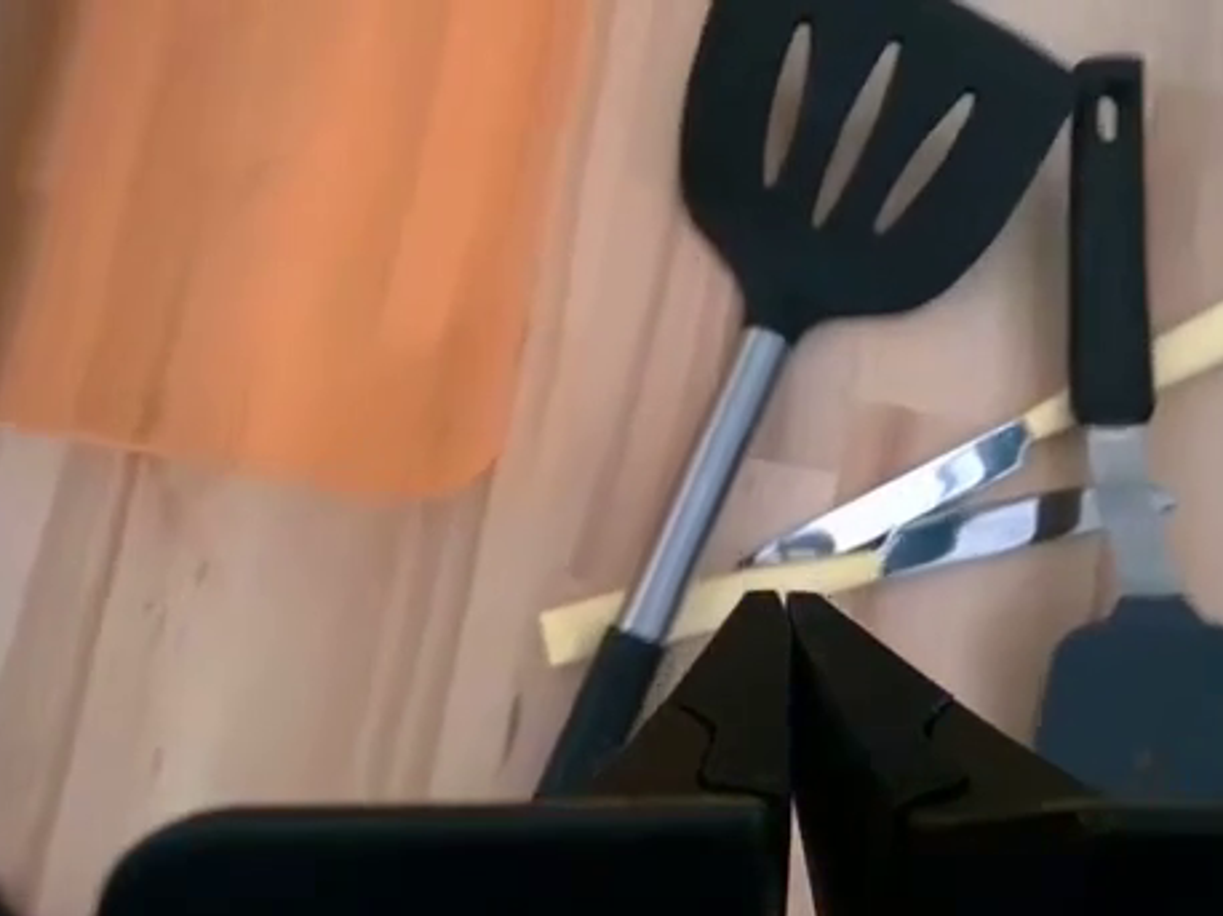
[request] Is the black handle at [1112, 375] narrow enough for a parallel gripper with a 1 cm stroke? Reply YES or NO.
[reply] NO
[request] In the camera's frame, what displacement brings the long utensil at [1146, 719] to where the black handle at [1112, 375] is? Give left/right, up/down and forward/back. Answer in cm.
[reply] 0 to the left; 11 up; 2 forward
